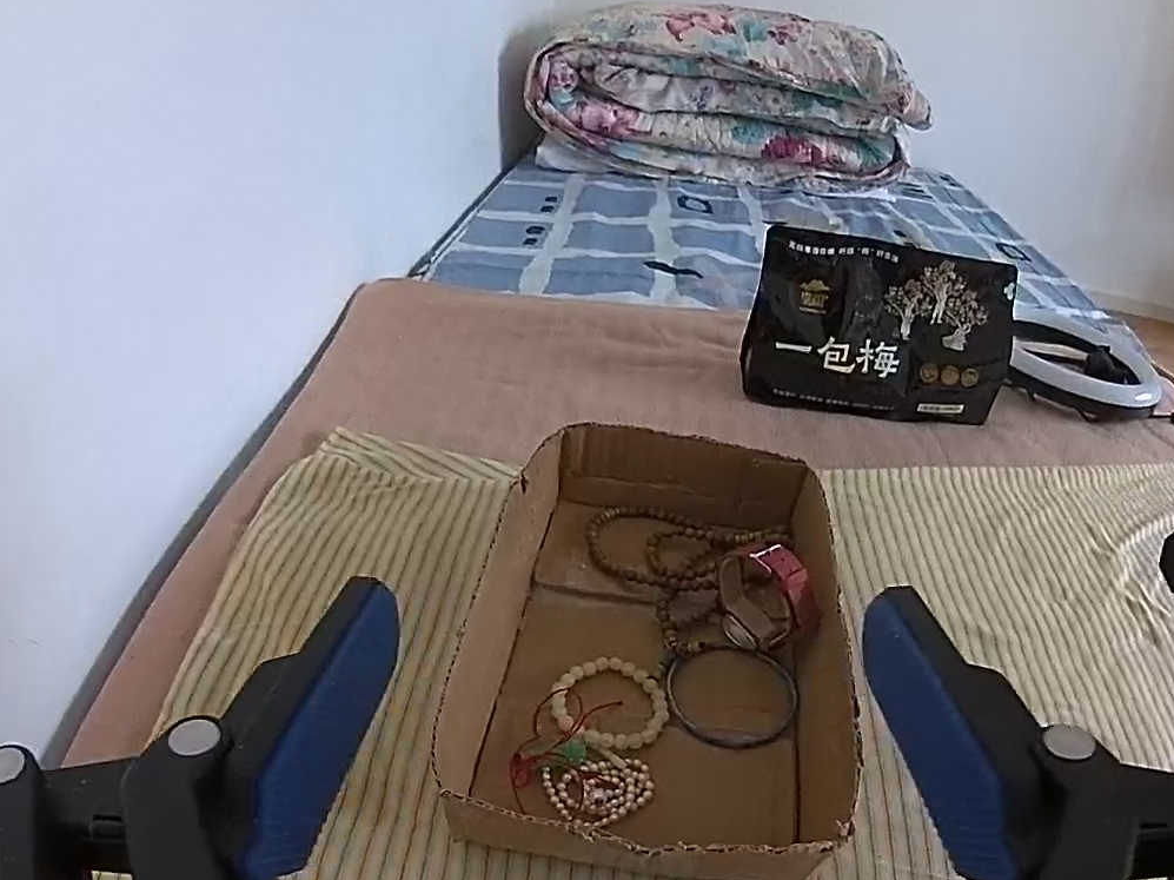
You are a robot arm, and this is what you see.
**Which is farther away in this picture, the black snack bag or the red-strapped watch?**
the black snack bag

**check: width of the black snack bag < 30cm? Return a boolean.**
true

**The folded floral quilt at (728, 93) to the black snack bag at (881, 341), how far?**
approximately 79.7cm

